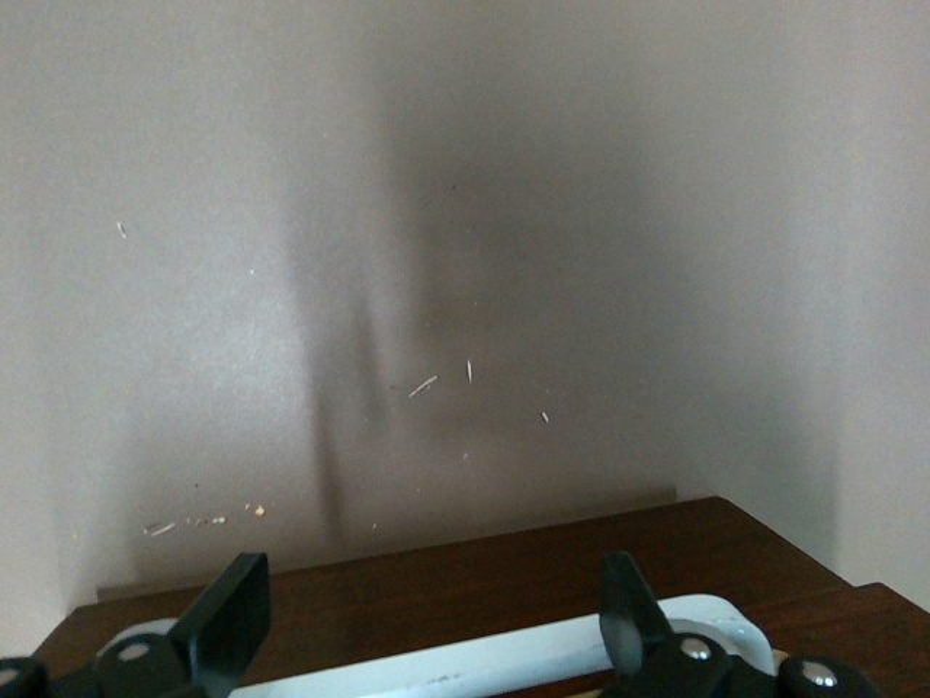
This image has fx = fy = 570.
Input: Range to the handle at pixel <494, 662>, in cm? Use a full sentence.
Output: The range from the camera to the handle at pixel <494, 662> is 15.2 cm.
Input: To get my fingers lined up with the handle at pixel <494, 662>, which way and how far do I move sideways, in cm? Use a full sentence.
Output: The left/right gap between the gripper fingers and the handle at pixel <494, 662> measures 1.7 cm right.
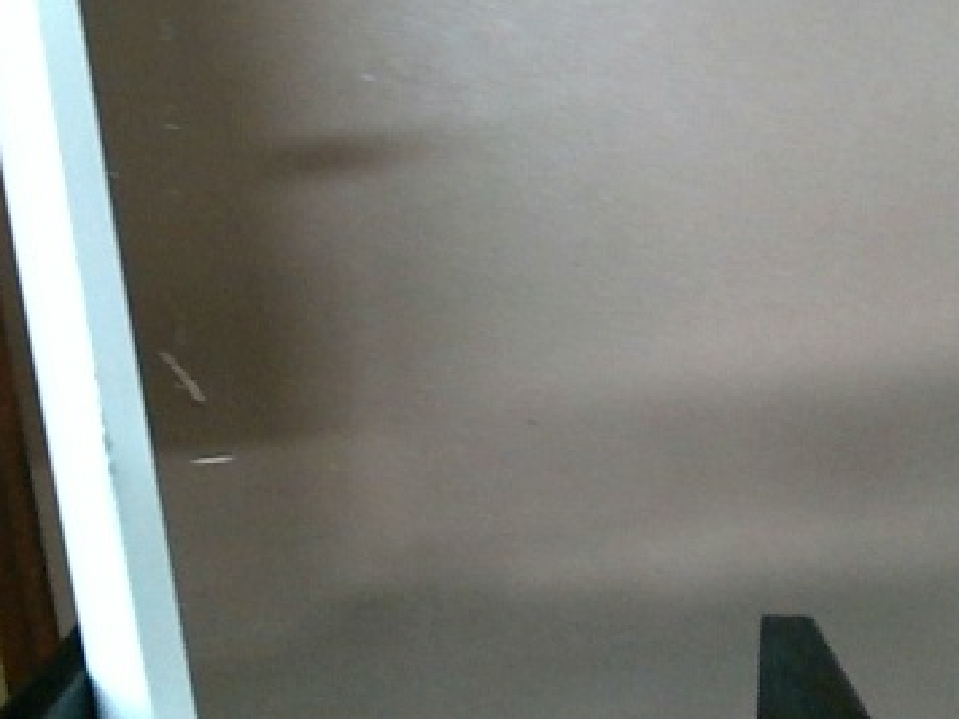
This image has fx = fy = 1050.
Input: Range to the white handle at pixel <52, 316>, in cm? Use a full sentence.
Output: The range from the camera to the white handle at pixel <52, 316> is 12.8 cm.
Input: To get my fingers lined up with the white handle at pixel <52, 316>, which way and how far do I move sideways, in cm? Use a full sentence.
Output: The left/right gap between the gripper fingers and the white handle at pixel <52, 316> measures 4.7 cm left.
